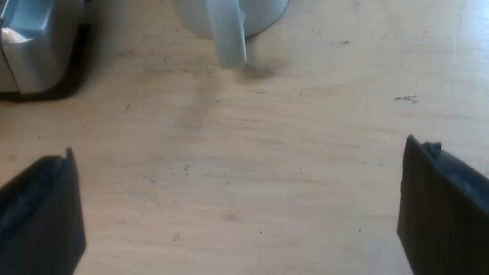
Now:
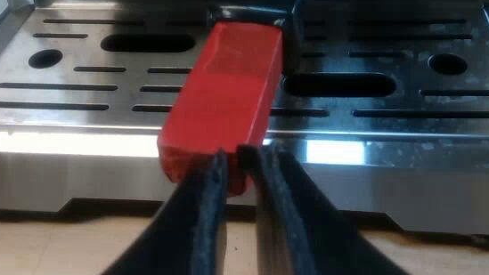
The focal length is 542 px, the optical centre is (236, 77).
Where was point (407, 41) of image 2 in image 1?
out of view
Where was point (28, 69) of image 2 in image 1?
out of view
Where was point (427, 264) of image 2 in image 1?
out of view
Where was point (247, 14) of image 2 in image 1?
out of view
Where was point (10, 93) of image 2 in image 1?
out of view
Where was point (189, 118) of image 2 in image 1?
out of view
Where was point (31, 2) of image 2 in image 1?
out of view
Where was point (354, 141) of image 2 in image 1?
out of view
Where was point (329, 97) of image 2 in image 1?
out of view
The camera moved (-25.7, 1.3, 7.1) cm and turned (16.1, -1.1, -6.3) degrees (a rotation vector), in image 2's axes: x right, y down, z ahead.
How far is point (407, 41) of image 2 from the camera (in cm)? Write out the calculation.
Match in image 1: out of view, so can't triangulate
Estimated depth ~ 30.2 cm
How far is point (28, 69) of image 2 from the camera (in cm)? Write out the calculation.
Match in image 1: out of view, so can't triangulate
Estimated depth ~ 31.1 cm
